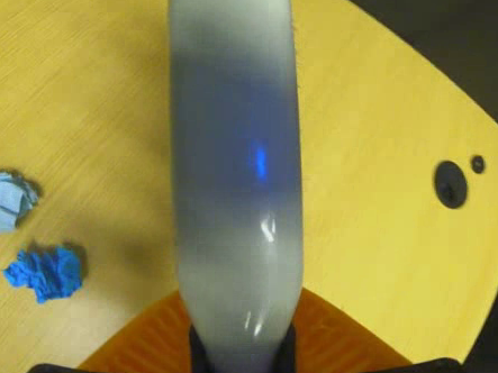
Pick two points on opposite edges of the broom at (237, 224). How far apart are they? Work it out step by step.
Physical span ≈ 3.2 cm
Edge pixels: (174, 227), (302, 222)
Span in pixels = √((302 − 174)² + (227 − 222)²) = 128 px
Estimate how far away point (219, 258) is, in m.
0.081
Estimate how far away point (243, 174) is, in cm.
8.1
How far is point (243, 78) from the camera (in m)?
0.081
